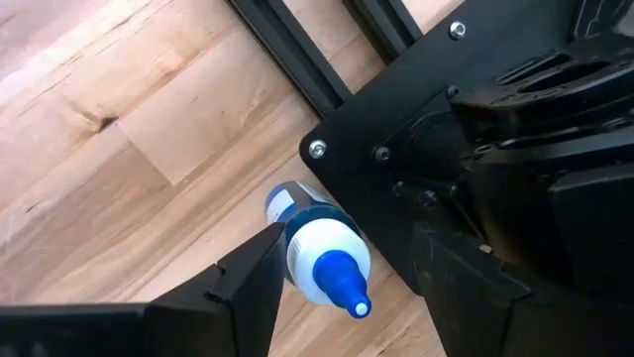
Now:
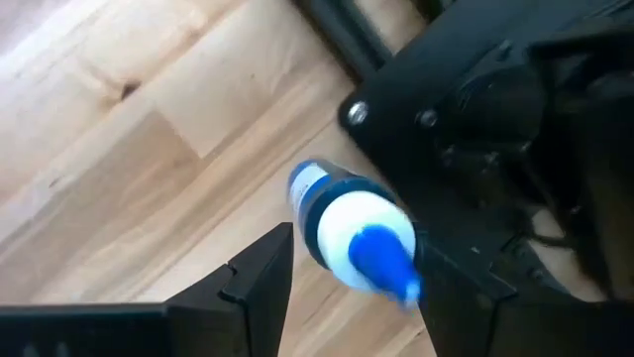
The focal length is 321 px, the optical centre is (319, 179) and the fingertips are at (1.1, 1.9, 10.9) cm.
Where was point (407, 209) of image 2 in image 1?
[365, 237]
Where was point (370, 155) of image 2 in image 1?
[329, 188]
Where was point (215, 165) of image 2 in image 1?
[187, 191]
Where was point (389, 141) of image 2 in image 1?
[347, 175]
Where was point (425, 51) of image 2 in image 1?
[380, 92]
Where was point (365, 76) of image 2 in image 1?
[325, 114]
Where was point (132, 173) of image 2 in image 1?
[107, 199]
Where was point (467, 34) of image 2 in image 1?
[418, 78]
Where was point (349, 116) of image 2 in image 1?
[309, 151]
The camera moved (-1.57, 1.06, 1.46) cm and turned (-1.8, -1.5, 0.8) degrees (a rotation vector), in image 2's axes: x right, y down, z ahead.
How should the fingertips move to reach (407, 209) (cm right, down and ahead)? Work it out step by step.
In image 1: (365, 237)
Lens distortion: small
Corrected for the turn = (365, 237) rotated by (1.8, 1.5, -0.8) degrees = (374, 226)
Parallax in x = 374 - 407 = -33 px
Pixels from centre = 374 - 319 = 55 px
Depth = (focal length * move right - pixels from centre * move ahead) / parallax = (321 * (-1.57) - 55 * 1.46) / (-33) = (-503.97 - 80.3) / (-33) = -584.27 / (-33) = 17.7 cm
Right of the camera = (x - centre x) * depth / focal length = (407 - 319) * 17.7 / 321 = 4.9 cm
Down from the camera = (y - centre y) * depth / focal length = (209 - 179) * 17.7 / 321 = 1.7 cm
Offset = (right, down, depth) - fingertips = (4.9, 1.7, 17.7) - (1.1, 1.9, 10.9) = (3.8, -0.2, 6.8) cm
Between the fingers? no
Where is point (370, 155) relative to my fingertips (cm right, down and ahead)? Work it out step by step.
In image 1: (329, 188)
Lens distortion: small
Corrected for the turn = (329, 188) rotated by (1.8, 1.5, -0.8) degrees = (337, 178)
Parallax in x = 337 - 370 = -33 px
Pixels from centre = 337 - 319 = 18 px
Depth = (focal length * move right - pixels from centre * move ahead) / parallax = (321 * (-1.57) - 18 * 1.46) / (-33) = (-503.97 - 26.28) / (-33) = -530.25 / (-33) = 16.1 cm
Right of the camera = (x - centre x) * depth / focal length = (370 - 319) * 16.1 / 321 = 2.6 cm
Down from the camera = (y - centre y) * depth / focal length = (155 - 179) * 16.1 / 321 = -1.2 cm
Offset = (right, down, depth) - fingertips = (2.6, -1.2, 16.1) - (1.1, 1.9, 10.9) = (1.5, -3.1, 5.2) cm
Between the fingers? no
